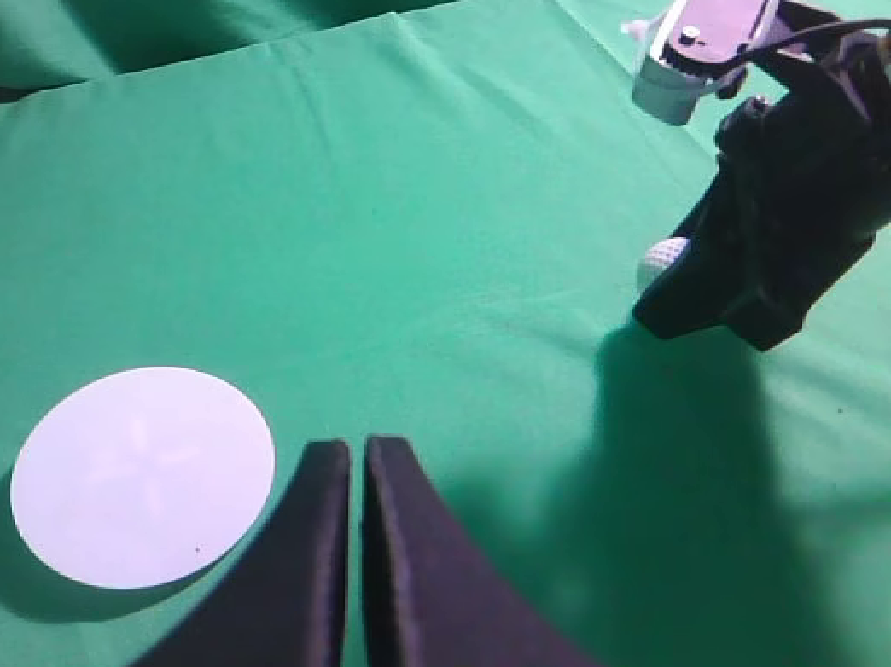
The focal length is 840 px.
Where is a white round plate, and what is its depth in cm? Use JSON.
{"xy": [142, 476], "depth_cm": 38.6}
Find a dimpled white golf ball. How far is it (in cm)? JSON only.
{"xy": [658, 260], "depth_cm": 40.0}
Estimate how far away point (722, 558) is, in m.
0.34
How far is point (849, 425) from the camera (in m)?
0.37
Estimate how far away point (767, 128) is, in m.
0.31
